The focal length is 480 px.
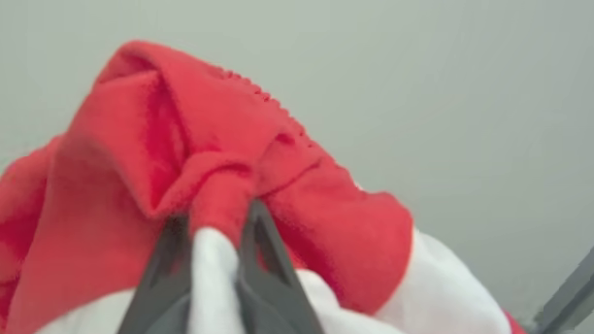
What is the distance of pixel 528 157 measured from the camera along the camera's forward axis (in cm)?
62.5

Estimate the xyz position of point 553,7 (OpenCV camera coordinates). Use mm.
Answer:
(264, -166, 534)

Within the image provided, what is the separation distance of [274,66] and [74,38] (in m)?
0.29

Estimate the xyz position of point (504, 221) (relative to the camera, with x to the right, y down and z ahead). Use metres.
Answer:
(0.275, 0.074, 0.679)

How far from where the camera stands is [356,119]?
0.63 meters

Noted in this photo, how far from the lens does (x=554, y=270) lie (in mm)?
706

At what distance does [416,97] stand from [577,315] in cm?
42.6

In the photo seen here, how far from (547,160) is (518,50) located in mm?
149

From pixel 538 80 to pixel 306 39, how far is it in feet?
0.87

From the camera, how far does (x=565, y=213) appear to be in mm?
658

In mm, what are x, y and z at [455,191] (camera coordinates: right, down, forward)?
(208, 34, 666)

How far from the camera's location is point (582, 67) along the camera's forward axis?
0.56 m

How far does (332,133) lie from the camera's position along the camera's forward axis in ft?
2.12

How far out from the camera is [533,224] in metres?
0.67

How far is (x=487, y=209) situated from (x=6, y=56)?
28.57 inches

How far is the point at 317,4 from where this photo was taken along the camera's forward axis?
0.56 m

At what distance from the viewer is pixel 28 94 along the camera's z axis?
699 millimetres
